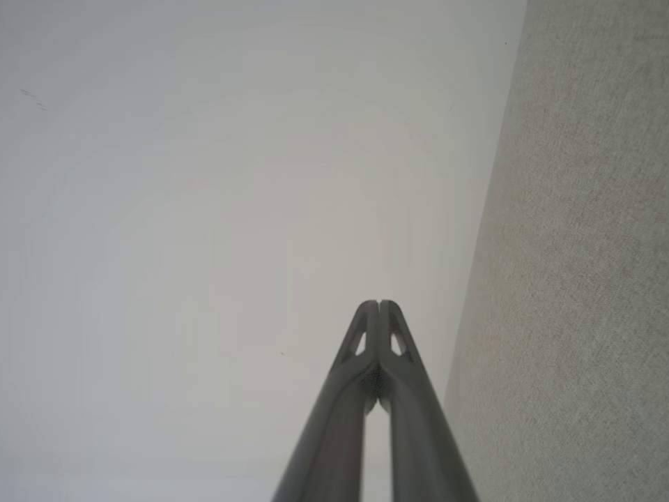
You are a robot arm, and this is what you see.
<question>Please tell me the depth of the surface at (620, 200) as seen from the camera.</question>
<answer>Somewhere near 142 millimetres.</answer>
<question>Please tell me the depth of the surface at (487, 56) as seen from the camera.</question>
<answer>Somewhere near 465 millimetres.</answer>
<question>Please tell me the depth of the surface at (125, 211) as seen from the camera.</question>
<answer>Somewhere near 537 millimetres.</answer>
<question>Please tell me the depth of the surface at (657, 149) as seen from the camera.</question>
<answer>Somewhere near 125 millimetres.</answer>
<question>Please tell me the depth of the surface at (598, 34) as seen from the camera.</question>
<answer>Somewhere near 163 millimetres.</answer>
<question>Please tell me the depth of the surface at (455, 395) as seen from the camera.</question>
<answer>Somewhere near 378 millimetres.</answer>
